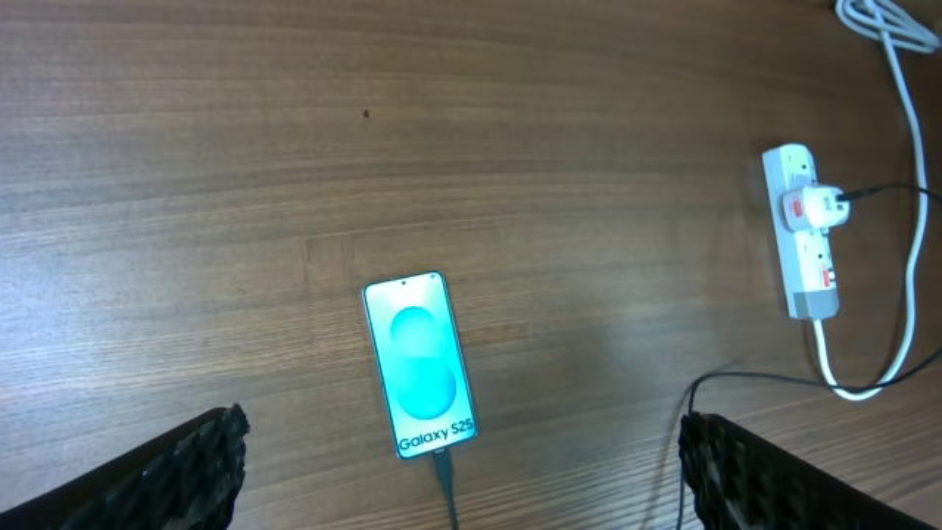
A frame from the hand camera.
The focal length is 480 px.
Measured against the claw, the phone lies left.
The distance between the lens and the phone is 399 mm.
